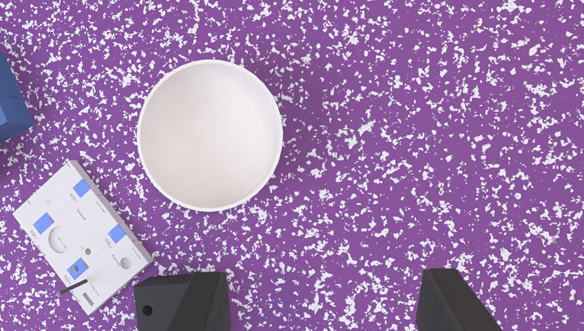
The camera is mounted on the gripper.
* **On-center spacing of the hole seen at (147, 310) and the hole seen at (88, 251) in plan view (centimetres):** 9.0
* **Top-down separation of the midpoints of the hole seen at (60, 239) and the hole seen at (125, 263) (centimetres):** 7.6
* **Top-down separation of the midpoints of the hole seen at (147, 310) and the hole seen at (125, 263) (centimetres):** 5.1
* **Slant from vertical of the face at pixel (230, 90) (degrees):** 44
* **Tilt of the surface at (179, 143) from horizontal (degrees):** 39
